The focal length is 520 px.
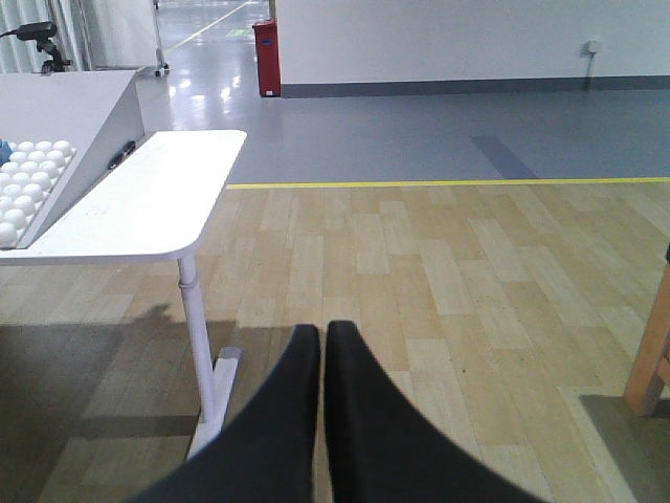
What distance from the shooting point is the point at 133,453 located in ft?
3.990

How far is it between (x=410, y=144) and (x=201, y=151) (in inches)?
90.19

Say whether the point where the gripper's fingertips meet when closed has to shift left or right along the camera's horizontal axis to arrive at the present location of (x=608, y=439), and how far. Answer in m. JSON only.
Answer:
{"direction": "right", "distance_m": 0.665}

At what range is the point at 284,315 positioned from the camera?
1679 mm

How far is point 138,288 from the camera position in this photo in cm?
182.7

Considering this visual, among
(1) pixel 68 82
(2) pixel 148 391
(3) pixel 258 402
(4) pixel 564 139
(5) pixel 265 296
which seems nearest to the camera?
(3) pixel 258 402

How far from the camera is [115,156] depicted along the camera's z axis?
1.057m

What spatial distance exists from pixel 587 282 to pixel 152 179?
1.520m

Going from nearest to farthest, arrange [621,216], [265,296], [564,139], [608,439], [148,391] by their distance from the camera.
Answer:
[608,439]
[148,391]
[265,296]
[621,216]
[564,139]

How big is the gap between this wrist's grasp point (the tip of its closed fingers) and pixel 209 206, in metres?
0.784

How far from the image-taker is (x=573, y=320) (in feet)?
5.333

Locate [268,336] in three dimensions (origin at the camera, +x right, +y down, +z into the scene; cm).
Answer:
(-16.7, 33.1, 158.6)

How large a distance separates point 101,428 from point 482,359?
101.9 cm

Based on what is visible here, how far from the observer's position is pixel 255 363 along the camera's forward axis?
1483mm

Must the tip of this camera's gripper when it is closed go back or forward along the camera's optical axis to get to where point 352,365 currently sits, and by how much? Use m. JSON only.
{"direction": "back", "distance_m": 0.025}

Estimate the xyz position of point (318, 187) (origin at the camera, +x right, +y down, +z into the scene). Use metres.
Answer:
(-0.022, -0.211, 2.619)

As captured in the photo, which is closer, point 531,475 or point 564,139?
point 531,475

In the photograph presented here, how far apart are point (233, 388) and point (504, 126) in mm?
2775

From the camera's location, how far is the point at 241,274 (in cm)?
191.3

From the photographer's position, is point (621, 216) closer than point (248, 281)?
No

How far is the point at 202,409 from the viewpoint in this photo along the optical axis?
4.011ft

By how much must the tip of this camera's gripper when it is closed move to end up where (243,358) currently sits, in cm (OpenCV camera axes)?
(-23.0, 34.5, 137.8)

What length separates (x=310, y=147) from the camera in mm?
3195

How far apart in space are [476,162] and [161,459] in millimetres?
2285

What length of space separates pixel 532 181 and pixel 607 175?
42.3cm

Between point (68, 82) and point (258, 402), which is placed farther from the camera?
point (68, 82)

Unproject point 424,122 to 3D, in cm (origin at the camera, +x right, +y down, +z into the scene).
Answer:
(70.5, -74.3, 361.5)
